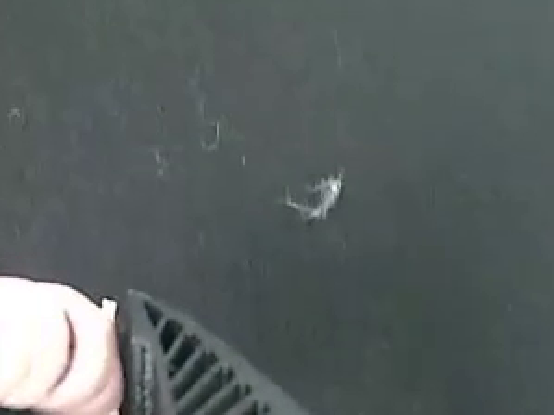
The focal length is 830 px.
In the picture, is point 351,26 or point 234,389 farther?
point 351,26

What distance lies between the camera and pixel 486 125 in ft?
1.134

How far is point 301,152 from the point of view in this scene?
0.315 meters

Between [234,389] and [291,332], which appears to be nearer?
[234,389]

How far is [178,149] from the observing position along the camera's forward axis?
30.1cm

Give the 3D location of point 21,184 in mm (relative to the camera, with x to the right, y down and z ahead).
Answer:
(-87, -8, 278)

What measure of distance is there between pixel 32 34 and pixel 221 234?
10.2cm

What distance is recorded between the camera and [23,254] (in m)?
0.268

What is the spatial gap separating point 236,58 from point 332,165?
56mm

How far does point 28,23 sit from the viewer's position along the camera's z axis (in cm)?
30.3

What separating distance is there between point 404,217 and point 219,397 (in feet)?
0.710

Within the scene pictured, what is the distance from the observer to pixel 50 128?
0.948ft

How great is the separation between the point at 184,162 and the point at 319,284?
0.065 metres

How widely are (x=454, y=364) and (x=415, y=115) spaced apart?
0.098 meters

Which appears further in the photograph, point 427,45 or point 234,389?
point 427,45

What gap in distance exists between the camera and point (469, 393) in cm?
29.6

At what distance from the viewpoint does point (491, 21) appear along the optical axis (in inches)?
14.52

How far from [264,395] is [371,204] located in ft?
0.693

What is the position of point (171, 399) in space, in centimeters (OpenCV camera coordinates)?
(-1.4, 2.6, 10.9)

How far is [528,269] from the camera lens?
32.4cm

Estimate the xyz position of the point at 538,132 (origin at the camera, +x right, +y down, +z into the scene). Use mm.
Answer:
(103, -30, 351)
